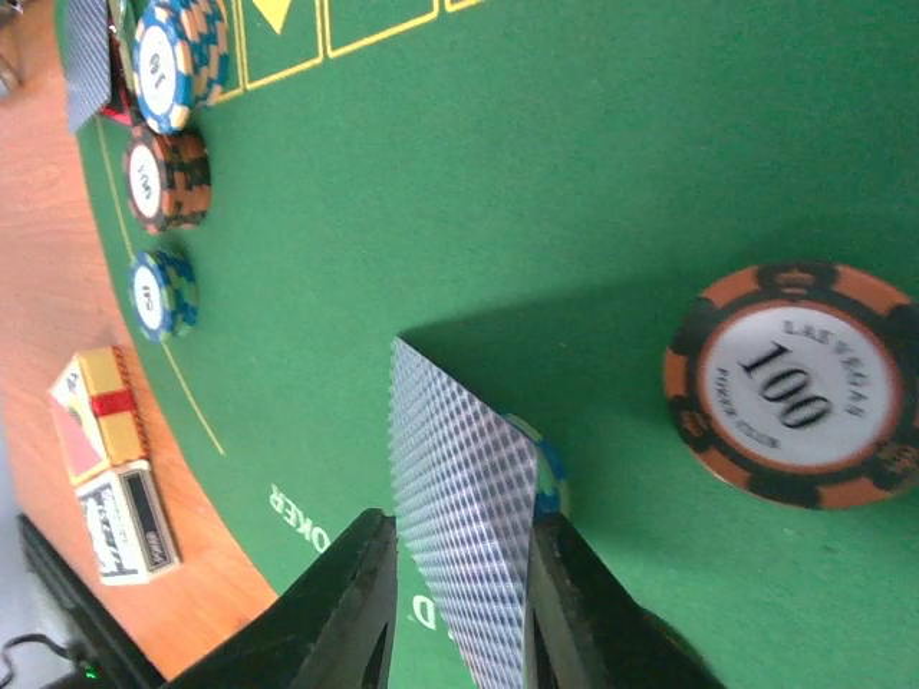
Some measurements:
Input: distance from fingertips to the grey-blue card at 460,474?
Output: about 0.033 meters
